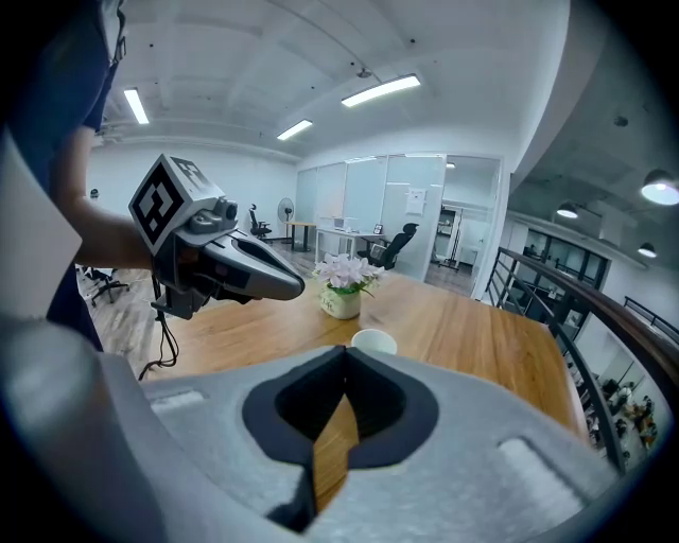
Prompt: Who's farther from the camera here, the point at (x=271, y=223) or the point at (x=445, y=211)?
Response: The point at (x=271, y=223).

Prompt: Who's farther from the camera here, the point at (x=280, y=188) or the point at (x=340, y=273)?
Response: The point at (x=280, y=188).

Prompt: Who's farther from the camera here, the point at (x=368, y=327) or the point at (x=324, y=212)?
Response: The point at (x=324, y=212).

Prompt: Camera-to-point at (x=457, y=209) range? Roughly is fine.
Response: 377 cm.

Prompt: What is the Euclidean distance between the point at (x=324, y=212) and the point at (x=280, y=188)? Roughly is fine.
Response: 184 cm.

